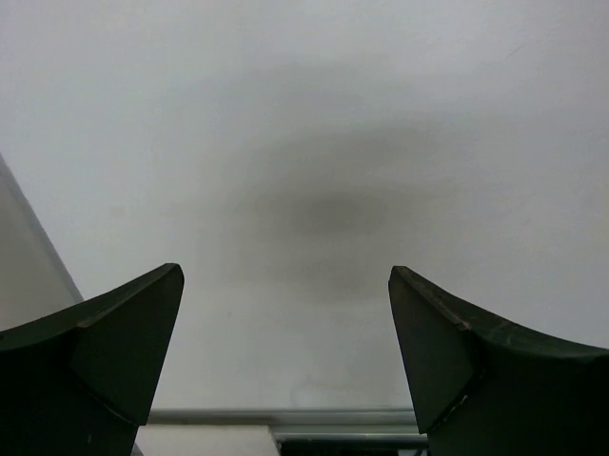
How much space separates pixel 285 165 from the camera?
0.918ft

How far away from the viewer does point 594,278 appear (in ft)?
0.907

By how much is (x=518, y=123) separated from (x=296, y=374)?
0.294m

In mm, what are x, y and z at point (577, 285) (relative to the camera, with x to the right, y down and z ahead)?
(213, 41, 282)

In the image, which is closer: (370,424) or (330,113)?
(330,113)

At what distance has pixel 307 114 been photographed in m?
0.259

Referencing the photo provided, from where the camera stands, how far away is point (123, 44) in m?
0.258

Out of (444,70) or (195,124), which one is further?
(195,124)

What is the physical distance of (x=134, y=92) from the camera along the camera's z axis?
0.894 feet

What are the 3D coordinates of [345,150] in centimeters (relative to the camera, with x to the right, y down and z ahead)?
(3.5, -5.8, 26.6)

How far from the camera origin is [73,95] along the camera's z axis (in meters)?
0.282

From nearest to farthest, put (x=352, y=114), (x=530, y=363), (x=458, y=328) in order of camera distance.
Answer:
(x=530, y=363) → (x=458, y=328) → (x=352, y=114)

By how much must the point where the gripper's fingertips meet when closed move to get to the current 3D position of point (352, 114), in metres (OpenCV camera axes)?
(0.043, -0.096, 0.104)

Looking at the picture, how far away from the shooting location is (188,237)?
1.068ft

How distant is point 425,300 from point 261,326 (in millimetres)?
272

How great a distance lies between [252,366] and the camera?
15.17 inches

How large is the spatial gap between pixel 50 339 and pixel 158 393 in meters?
0.413

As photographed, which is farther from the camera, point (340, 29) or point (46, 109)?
point (46, 109)

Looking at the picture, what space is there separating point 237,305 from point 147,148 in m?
0.159

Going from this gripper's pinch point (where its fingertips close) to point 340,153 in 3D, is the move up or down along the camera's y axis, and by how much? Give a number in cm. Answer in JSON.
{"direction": "up", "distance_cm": 7.3}

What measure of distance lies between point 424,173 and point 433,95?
53 mm

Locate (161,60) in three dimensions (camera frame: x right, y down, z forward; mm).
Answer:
(-95, -120, 259)

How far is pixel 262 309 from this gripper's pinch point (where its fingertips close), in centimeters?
20.8

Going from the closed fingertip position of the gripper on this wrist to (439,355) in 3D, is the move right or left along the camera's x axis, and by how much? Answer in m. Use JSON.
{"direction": "right", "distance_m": 0.042}

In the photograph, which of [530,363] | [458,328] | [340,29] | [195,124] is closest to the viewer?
[530,363]

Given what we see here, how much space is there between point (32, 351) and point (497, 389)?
0.086 m

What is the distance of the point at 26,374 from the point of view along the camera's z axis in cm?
6.8
